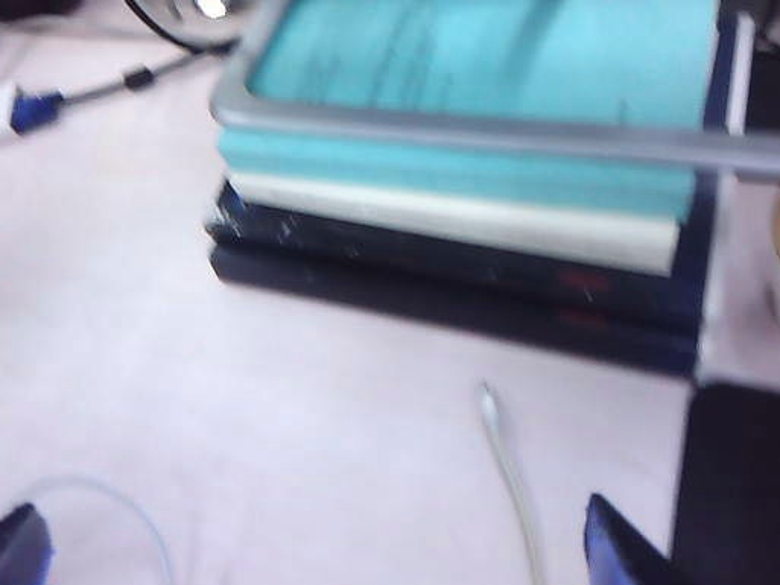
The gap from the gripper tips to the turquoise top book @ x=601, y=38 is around 0.33 meters.
